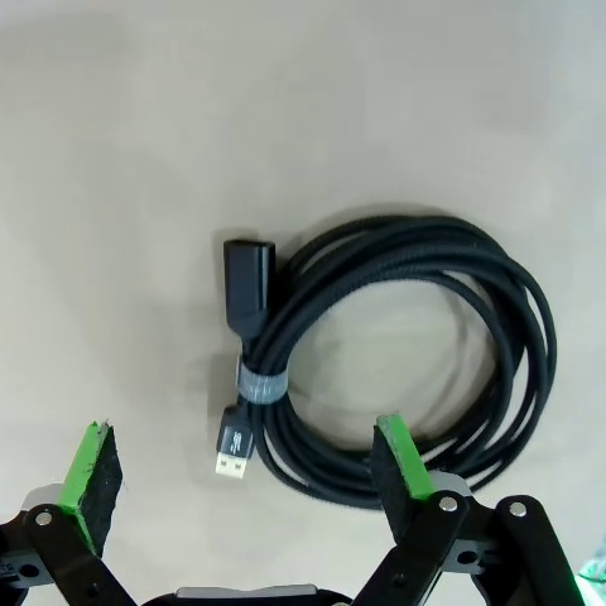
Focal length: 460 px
Query: Longest side of the black connector @ x=249, y=258 — how long? A rough figure will do.
Result: 34 mm
Query: Compared to 30 mm, is the black connector @ x=249, y=258 wider?
Result: no
Query: Give me the range from the camera to the black connector @ x=249, y=258. A rough figure will do.
Result: 147 mm
